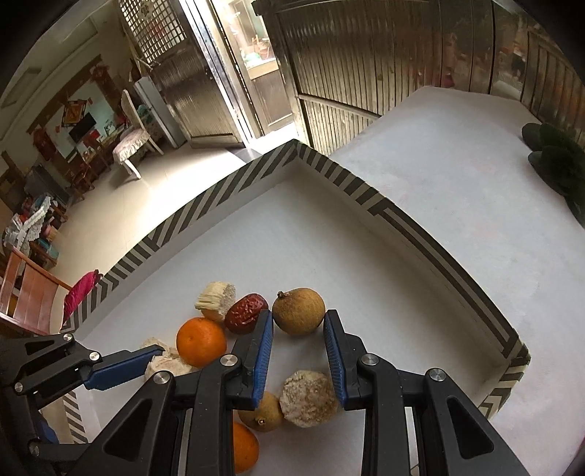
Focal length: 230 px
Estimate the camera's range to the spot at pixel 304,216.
0.165m
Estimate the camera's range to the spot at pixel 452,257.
0.092m
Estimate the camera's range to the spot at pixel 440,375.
0.062m
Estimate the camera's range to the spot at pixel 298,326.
0.111m
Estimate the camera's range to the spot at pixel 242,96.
1.347m
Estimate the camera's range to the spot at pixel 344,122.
0.732m
